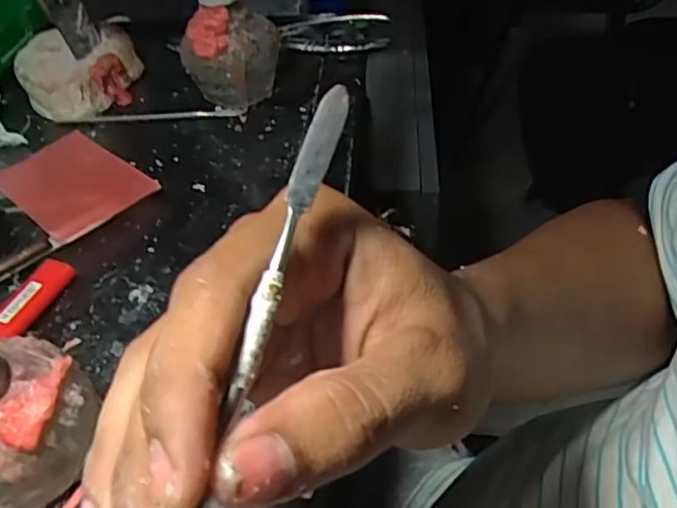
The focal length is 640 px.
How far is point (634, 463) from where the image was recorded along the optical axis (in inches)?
11.39

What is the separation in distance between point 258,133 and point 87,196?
0.129 m

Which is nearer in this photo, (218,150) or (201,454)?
(201,454)

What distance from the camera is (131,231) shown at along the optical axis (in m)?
0.408

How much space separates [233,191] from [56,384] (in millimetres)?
193

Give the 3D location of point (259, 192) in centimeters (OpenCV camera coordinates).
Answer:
(-5.3, -4.1, 42.6)

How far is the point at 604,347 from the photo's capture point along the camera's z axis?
1.042ft

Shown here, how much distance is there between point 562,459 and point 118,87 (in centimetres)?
40.9

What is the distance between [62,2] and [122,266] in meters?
0.224

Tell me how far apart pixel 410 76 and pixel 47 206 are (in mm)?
523

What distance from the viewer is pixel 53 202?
0.415 metres

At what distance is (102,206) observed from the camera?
16.01 inches

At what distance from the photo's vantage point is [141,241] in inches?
15.78

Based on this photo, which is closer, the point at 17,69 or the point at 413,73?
the point at 17,69

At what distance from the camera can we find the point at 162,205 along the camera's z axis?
42.1cm

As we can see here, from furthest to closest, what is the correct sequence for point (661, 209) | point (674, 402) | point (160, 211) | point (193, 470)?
point (160, 211), point (661, 209), point (674, 402), point (193, 470)

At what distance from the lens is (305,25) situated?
55.7cm

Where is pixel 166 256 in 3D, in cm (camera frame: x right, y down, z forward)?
(-10.6, 0.1, 39.0)

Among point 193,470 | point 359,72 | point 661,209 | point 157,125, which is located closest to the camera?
point 193,470

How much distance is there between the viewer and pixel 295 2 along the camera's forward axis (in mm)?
676

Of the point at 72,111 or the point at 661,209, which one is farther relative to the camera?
the point at 72,111

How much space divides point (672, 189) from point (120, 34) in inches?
16.50

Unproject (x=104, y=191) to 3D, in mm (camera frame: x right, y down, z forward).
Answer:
(-155, -42, 418)
